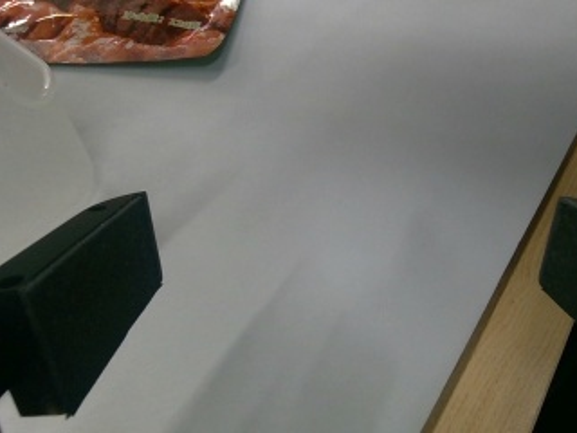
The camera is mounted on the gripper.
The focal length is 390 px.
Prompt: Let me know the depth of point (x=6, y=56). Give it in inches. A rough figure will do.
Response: 6

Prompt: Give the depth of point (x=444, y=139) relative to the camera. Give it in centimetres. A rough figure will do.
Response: 19

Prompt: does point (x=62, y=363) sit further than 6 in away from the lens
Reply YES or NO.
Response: NO

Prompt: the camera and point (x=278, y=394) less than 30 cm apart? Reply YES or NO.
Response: YES

